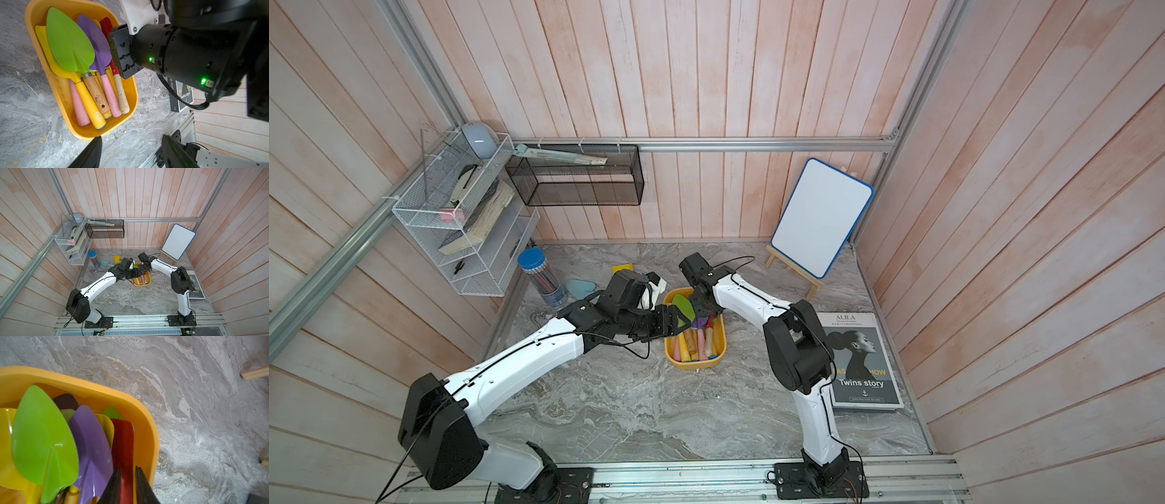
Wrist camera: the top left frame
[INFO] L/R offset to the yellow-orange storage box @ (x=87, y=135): 3.3 in left.
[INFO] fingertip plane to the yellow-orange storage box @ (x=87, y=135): 2.3 in.
